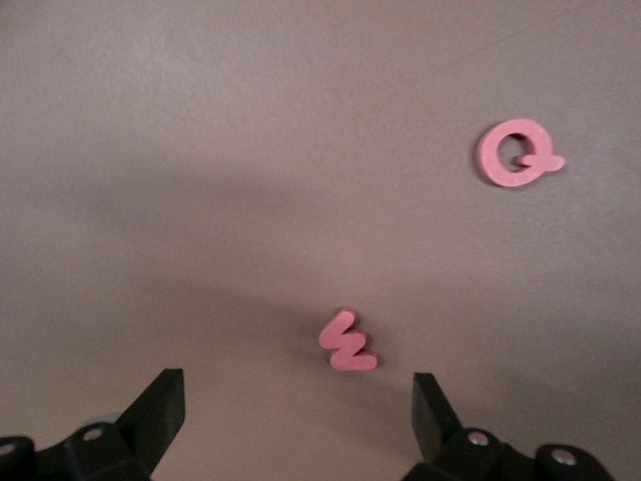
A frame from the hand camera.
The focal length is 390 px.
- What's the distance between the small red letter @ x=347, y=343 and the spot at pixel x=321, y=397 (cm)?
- 4.1 centimetres
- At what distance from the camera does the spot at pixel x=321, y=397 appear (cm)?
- 22.5 centimetres
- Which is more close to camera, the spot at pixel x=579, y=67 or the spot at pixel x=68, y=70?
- the spot at pixel x=579, y=67
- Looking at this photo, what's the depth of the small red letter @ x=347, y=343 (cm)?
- 21.0 centimetres
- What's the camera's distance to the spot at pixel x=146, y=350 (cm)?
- 23.6 centimetres
